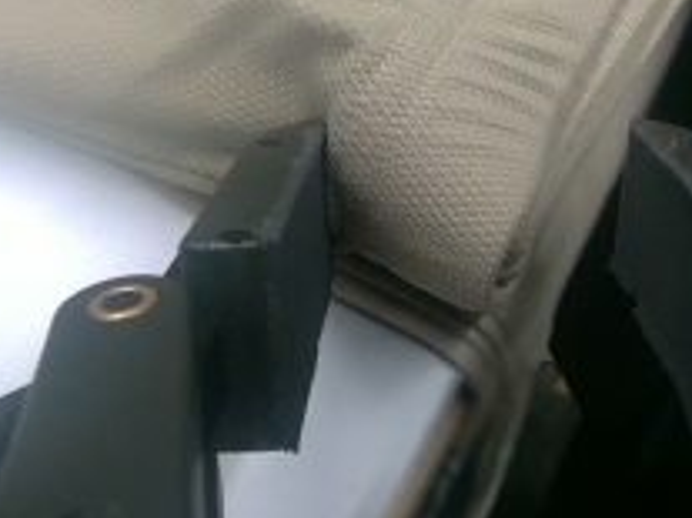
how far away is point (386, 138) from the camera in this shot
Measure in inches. It's about 4.0 in away.
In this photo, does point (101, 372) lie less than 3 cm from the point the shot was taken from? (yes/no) No.
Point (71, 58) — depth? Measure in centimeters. I'd say 11.7 cm.
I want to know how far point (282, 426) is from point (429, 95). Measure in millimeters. 50 mm
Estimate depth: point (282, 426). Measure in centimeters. Roughly 8.4 cm from the viewpoint.
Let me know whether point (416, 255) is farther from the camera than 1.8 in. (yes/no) Yes.
